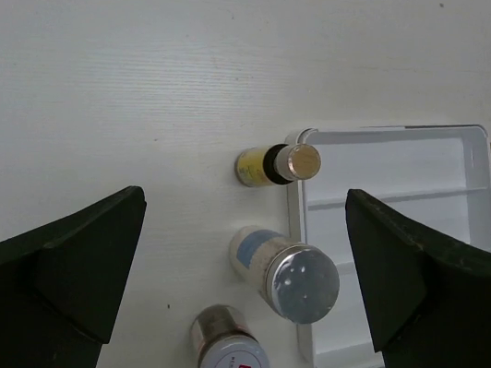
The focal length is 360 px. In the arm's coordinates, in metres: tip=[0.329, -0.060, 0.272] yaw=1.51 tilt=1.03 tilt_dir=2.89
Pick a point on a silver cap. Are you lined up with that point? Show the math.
Silver cap: pixel (303, 276)
Going straight down, the gripper lands at: (180, 195)
Gap right in the image ≈ 0.078 m
Gap up in the image ≈ -0.060 m
Image right, in the arm's axes = (cos(yaw), sin(yaw)) = (cos(1.51), sin(1.51)) = (0.061, 0.998)
Image up, in the arm's axes = (-sin(yaw), cos(yaw)) = (-0.998, 0.061)
Move = gap right × image right + gap up × image up = 0.078 × (0.061, 0.998) + (-0.060) × (-0.998, 0.061) = (0.065, 0.074) m
Goal = tip + move = (0.329, -0.060) + (0.065, 0.074) = (0.394, 0.014) m
Length of the move = √(0.065² + 0.074²) = 0.098 m
Lined up (within 0.02 m)? 0.098 ≥ 0.02, so no
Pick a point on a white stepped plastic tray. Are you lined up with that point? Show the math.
White stepped plastic tray: pixel (430, 171)
Going straight down, the gripper lands at: (180, 195)
Gap right in the image ≈ 0.327 m
Gap up in the image ≈ 0.035 m
Image right, in the arm's axes = (cos(yaw), sin(yaw)) = (cos(1.51), sin(1.51)) = (0.061, 0.998)
Image up, in the arm's axes = (-sin(yaw), cos(yaw)) = (-0.998, 0.061)
Move = gap right × image right + gap up × image up = 0.327 × (0.061, 0.998) + 0.035 × (-0.998, 0.061) = (-0.015, 0.328) m
Goal = tip + move = (0.329, -0.060) + (-0.015, 0.328) = (0.314, 0.268) m
Length of the move = √((-0.015)² + 0.328²) = 0.328 m
Lined up (within 0.02 m)? 0.328 ≥ 0.02, so no
